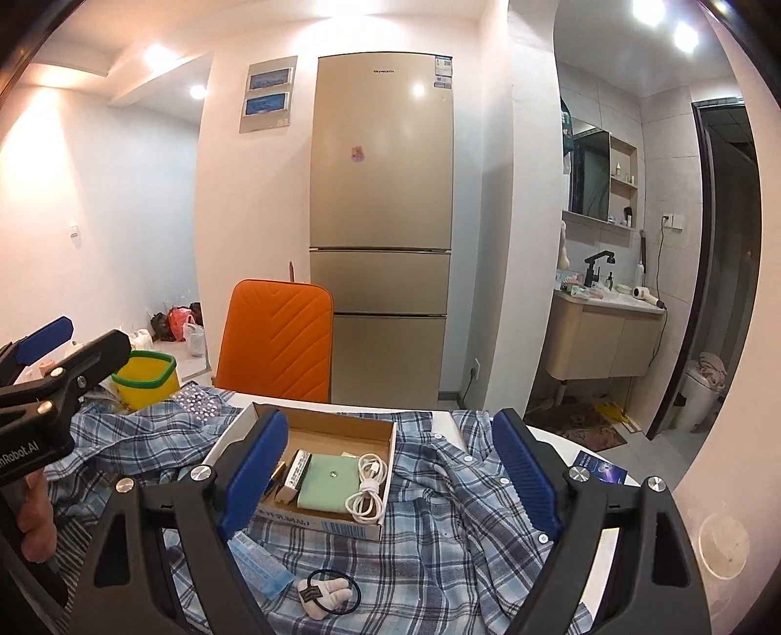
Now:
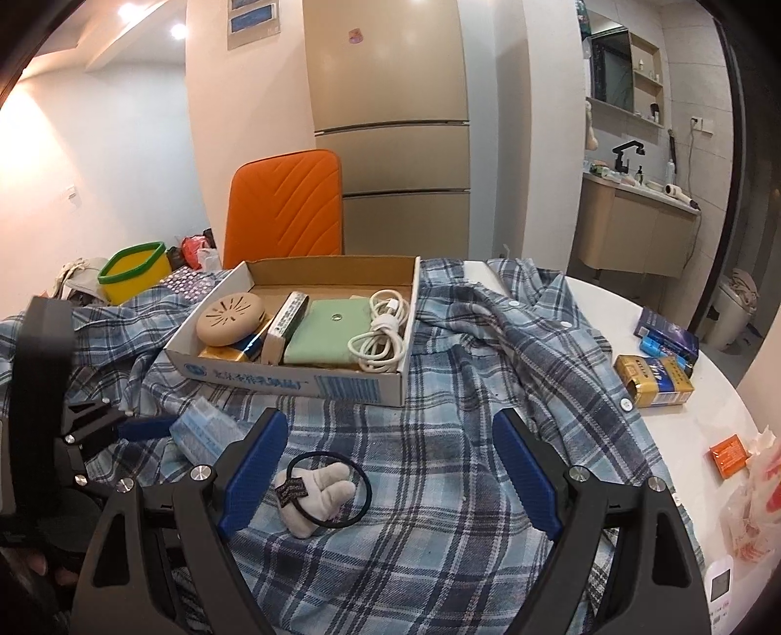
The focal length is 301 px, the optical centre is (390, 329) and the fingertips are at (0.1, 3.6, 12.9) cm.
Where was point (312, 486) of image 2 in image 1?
[324, 590]
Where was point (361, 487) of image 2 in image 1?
[354, 591]
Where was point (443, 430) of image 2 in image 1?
[407, 560]
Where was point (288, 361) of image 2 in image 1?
[300, 507]
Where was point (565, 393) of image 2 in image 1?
[492, 536]
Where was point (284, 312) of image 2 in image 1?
[295, 468]
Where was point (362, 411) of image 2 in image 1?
[353, 543]
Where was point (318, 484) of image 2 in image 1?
[327, 589]
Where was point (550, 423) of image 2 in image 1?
[480, 555]
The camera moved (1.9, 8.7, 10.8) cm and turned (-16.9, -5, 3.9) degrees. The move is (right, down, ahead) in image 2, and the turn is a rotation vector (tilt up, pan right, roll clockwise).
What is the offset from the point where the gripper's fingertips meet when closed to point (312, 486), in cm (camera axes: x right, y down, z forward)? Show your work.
Same point in image 1: (324, 590)
Lens distortion: too large to triangulate
Estimated depth ≈ 15.6 cm
Right of the camera ≈ -4.6 cm
Down from the camera ≈ 9.2 cm
From the fingertips = (right, down, depth) − fingertips = (-4.6, 9.2, 15.6) − (0.1, 3.6, 12.9) = (-4.7, 5.6, 2.7) cm
Is that point where the fingertips would close? no
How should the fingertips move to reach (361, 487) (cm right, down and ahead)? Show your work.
Same point in image 1: (354, 591)
Lens distortion: too large to triangulate
Estimated depth ≈ 17.4 cm
Right of the camera ≈ -1.9 cm
Down from the camera ≈ 10.1 cm
From the fingertips = (right, down, depth) − fingertips = (-1.9, 10.1, 17.4) − (0.1, 3.6, 12.9) = (-2.0, 6.5, 4.5) cm
Is that point where the fingertips would close? no
